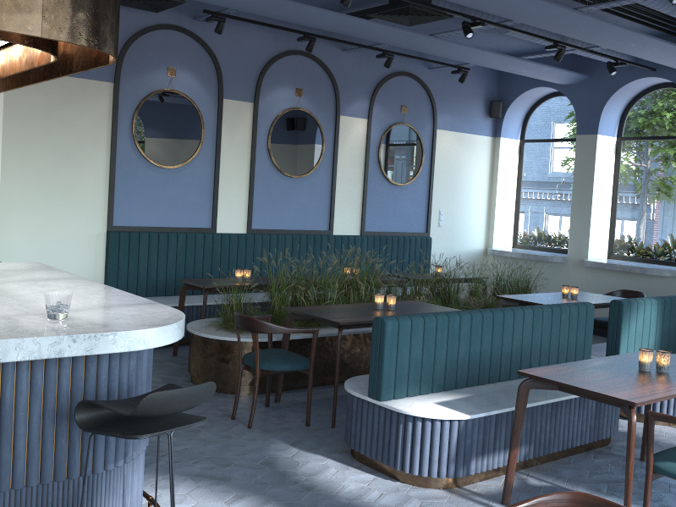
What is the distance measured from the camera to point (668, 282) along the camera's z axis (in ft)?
31.0

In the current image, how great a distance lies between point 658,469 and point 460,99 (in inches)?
312

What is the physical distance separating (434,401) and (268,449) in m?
1.13

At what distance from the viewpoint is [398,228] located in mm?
10383

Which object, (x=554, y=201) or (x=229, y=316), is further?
(x=554, y=201)

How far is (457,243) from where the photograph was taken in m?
11.2

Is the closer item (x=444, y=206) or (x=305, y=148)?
(x=305, y=148)

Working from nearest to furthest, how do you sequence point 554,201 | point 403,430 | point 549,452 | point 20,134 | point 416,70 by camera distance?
point 403,430, point 549,452, point 20,134, point 416,70, point 554,201

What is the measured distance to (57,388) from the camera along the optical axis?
2933 mm

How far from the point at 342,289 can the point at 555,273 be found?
188 inches

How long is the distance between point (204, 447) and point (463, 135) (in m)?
7.38

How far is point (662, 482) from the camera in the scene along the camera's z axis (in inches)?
189

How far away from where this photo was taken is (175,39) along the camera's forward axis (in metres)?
7.99

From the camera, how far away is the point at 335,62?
30.8 ft

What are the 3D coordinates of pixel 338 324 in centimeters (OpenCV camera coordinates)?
(0, 51, 540)

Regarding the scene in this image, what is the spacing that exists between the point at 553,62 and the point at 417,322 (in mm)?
7271

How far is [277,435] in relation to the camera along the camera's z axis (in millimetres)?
5160

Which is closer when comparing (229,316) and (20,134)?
(229,316)

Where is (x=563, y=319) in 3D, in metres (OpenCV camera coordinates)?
(1.66, 0.48, 5.61)

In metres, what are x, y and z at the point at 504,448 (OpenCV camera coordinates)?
(1.01, 1.18, 4.64)

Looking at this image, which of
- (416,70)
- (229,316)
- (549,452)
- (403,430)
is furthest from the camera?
(416,70)

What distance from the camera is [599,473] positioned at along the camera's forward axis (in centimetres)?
487

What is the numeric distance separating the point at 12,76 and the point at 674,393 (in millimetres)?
4212
